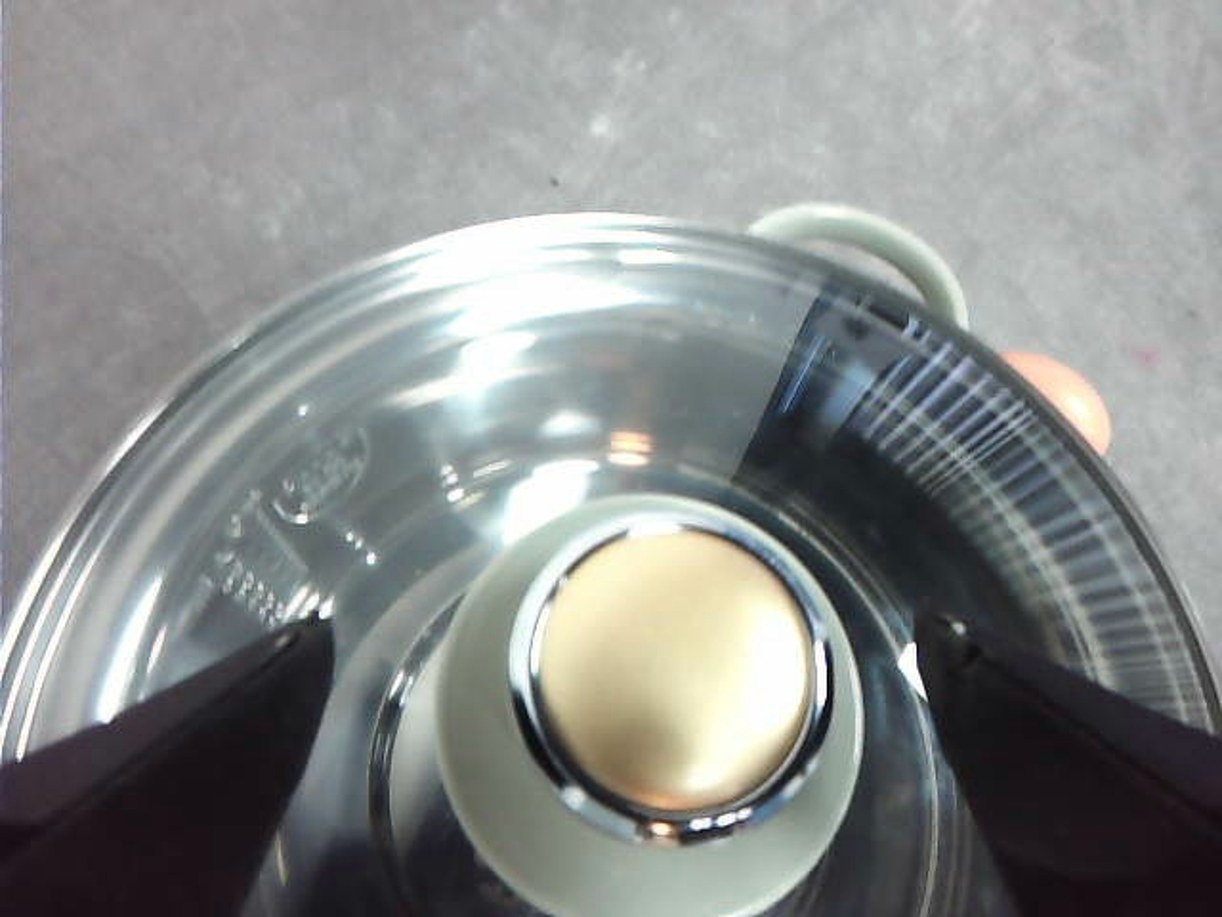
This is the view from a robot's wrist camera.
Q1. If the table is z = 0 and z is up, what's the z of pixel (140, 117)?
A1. It's 0.0 cm up.

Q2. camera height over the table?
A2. It's 31.8 cm up.

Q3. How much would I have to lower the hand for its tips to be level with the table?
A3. The drop is 18.7 cm.

